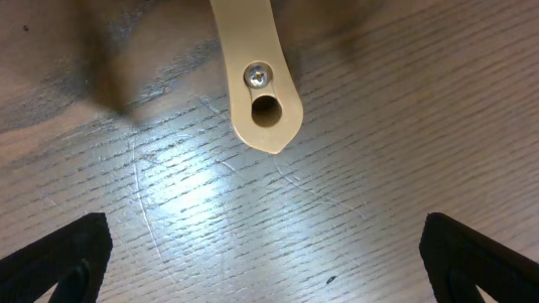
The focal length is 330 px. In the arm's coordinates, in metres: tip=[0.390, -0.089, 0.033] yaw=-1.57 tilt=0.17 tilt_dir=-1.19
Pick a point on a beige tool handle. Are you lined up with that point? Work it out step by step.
Beige tool handle: pixel (267, 113)
Spot straight below the gripper: (246, 167)
Gap right in the picture ≈ 0.006 m
Gap up in the picture ≈ 0.028 m
Picture right, in the arm's axes = (cos(yaw), sin(yaw)) = (cos(-1.57), sin(-1.57)) = (0.001, -1.000)
Picture up, in the arm's axes = (-sin(yaw), cos(yaw)) = (1.000, 0.001)
Move = gap right * picture right + gap up * picture up = 0.006 * (0.001, -1.000) + 0.028 * (1.000, 0.001) = (0.028, -0.006) m
New position = tip + move = (0.390, -0.089) + (0.028, -0.006) = (0.418, -0.095) m
Distance to move = sqrt(0.028^2 + (-0.006)^2) = 0.029 m
Lined up (within 0.02 m)? 0.029 >= 0.02, so no
